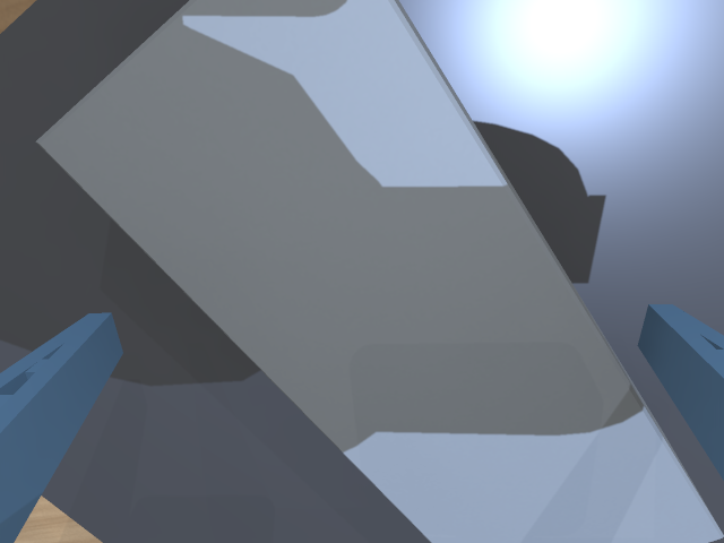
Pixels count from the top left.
**Question:** In terms of distance to the camera, which is greater: the spot at pixel x=19, y=541 or the spot at pixel x=246, y=433? Answer in a sentence.
**Answer:** The spot at pixel x=19, y=541 is the more distant one.

**Question:** i need the depth for the block @ x=378, y=269
Answer in a sentence.
**Answer:** Its depth is about 7.7cm.

**Question:** What's the camera depth reading for the spot at pixel x=706, y=98? Answer in a sentence.
**Answer:** The camera is 9.1cm from the spot at pixel x=706, y=98.

**Question:** How far is the spot at pixel x=600, y=229 from where the picture was taken? Answer in a sentence.
**Answer:** It's about 10.3cm away.

**Question:** Tell me how far into the scene the spot at pixel x=35, y=197 sits, measured from the camera. Tell me briefly.
**Answer:** Roughly 10.6cm from the viewpoint.

**Question:** Please report the distance between the lens and the spot at pixel x=25, y=7. Tell me briefly.
**Answer:** Roughly 9.1cm.

**Question:** Is the gap between the camera and the spot at pixel x=673, y=207 smaller than 19cm? Answer yes or no.
**Answer:** Yes

